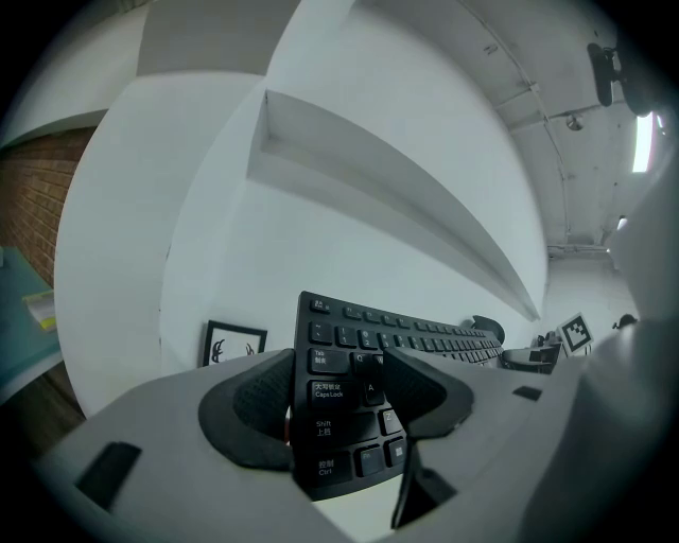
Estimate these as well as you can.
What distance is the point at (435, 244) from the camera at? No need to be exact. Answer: It's about 65 centimetres away.
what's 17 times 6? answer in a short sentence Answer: 17 times 6 is 102.
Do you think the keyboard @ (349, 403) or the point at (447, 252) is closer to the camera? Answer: The keyboard @ (349, 403) sits closer.
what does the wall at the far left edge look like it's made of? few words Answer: Reddish-brown brick
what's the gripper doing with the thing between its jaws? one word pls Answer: Grasping
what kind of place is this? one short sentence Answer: It's an indoor room with white walls and a white ceiling with exposed pipes.
